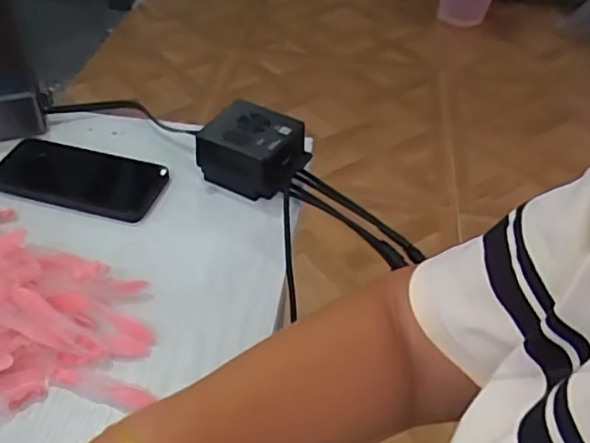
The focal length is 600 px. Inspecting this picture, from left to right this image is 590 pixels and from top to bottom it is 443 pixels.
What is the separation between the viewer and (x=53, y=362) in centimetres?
39.4

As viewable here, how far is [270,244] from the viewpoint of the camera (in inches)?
19.64

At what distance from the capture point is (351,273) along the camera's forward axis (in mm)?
1543

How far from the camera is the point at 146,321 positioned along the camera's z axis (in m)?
0.43

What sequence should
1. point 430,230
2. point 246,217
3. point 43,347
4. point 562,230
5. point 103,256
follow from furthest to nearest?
1. point 430,230
2. point 246,217
3. point 103,256
4. point 43,347
5. point 562,230

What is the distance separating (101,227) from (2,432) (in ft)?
0.64

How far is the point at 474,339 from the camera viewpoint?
1.015ft

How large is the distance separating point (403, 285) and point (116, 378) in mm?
201

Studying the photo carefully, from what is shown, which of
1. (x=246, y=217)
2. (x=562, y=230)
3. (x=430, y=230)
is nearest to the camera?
(x=562, y=230)

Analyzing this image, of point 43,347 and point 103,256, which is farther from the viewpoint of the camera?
point 103,256

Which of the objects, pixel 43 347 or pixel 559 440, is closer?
pixel 559 440

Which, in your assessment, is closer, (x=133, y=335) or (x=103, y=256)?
(x=133, y=335)

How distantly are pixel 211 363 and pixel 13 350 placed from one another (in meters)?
0.13

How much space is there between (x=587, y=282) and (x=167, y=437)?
0.689 feet

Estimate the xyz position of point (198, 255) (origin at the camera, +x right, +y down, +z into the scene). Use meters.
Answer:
(-0.079, 0.028, 0.489)

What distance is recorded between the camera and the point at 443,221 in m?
1.78

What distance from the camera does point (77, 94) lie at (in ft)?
7.93

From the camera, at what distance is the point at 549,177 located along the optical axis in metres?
1.99

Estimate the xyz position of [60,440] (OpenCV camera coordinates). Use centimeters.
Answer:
(-14.8, 13.9, 36.8)

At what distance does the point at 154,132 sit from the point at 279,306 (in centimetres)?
26.6

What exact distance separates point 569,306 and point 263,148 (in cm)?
33.0

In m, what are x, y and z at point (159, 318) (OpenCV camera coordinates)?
(-0.100, 0.071, 0.434)

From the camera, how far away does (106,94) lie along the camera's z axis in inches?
99.27
